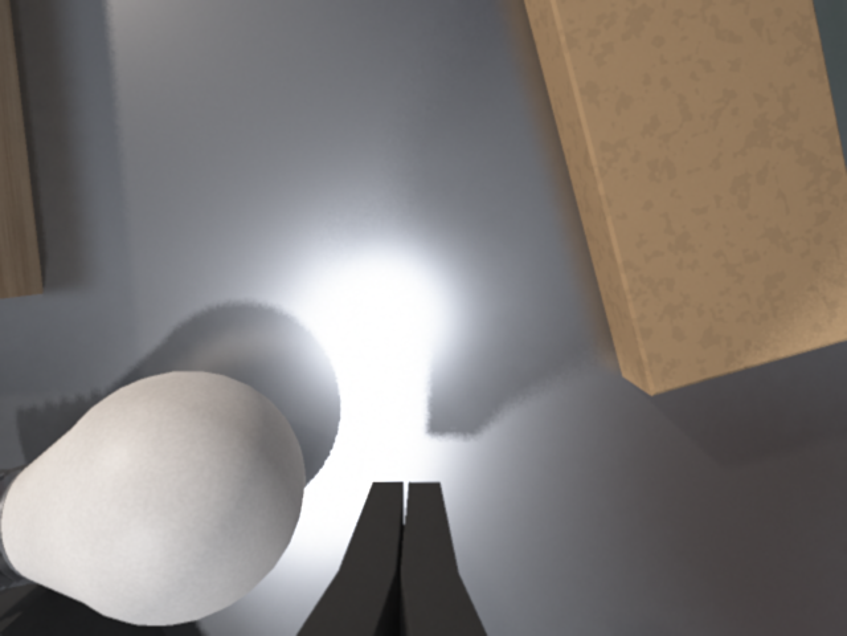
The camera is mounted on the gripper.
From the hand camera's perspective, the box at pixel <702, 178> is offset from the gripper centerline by three inches up.
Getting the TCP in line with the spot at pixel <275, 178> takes one inch left and three inches up.
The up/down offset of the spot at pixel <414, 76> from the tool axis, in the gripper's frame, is four inches up.
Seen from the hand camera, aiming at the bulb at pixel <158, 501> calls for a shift up.
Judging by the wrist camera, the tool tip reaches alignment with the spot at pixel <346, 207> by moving up.
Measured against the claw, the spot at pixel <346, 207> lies left.
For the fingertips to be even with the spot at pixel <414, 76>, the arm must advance two inches.
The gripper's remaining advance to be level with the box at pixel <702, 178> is one inch.
